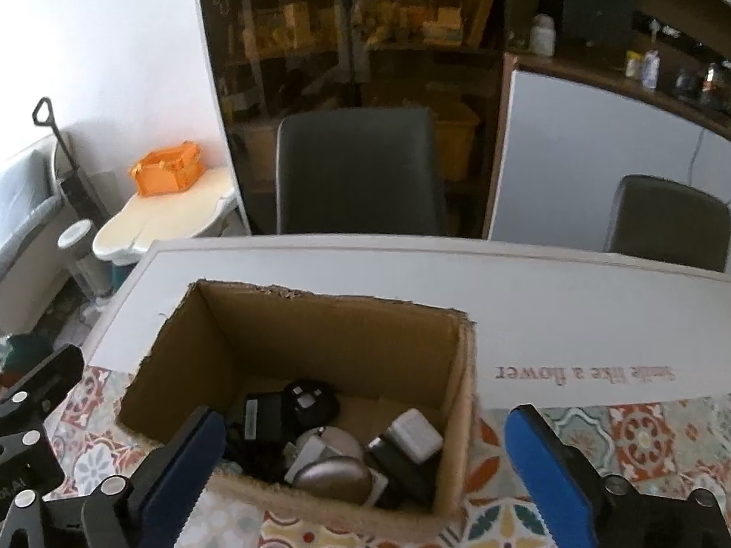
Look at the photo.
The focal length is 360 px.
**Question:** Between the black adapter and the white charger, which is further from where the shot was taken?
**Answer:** My answer is the black adapter.

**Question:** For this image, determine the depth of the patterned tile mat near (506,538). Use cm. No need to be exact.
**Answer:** 27 centimeters, roughly.

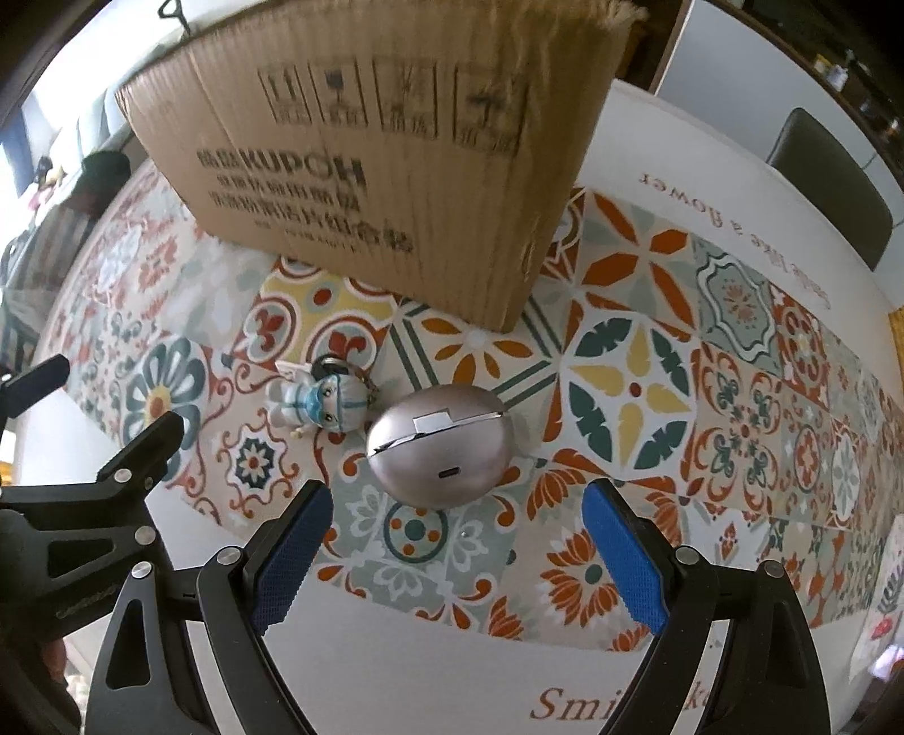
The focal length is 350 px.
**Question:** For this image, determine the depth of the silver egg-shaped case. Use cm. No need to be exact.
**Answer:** 13 centimeters, roughly.

